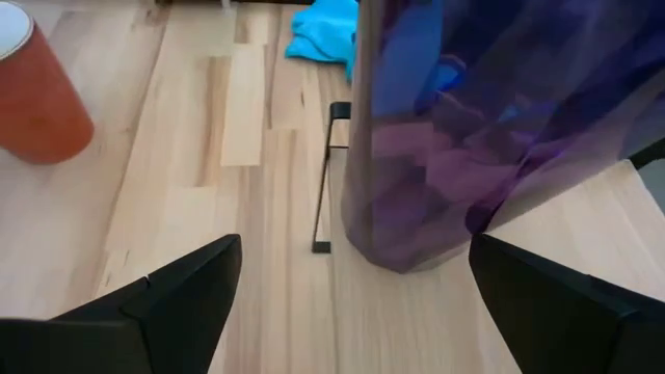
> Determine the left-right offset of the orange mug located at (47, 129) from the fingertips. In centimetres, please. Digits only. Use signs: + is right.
-26.7
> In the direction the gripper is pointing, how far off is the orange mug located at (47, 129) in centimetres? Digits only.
20.7
